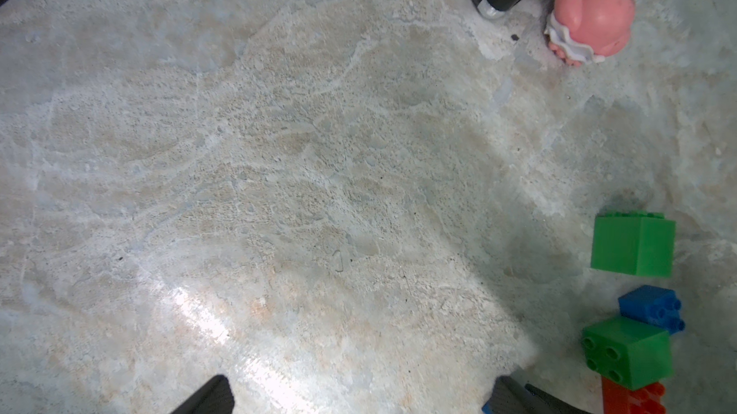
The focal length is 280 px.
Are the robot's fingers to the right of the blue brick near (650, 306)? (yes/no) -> No
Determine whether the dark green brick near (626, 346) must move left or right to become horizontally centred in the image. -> left
